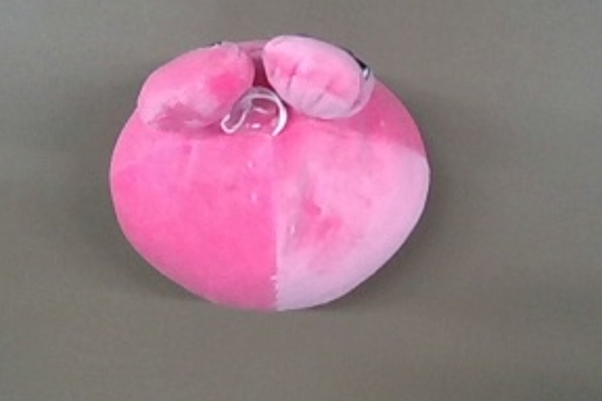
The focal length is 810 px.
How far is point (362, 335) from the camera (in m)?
0.567
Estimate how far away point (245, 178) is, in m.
0.421
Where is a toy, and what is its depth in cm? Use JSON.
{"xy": [268, 178], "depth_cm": 41.8}
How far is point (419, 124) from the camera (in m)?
0.552
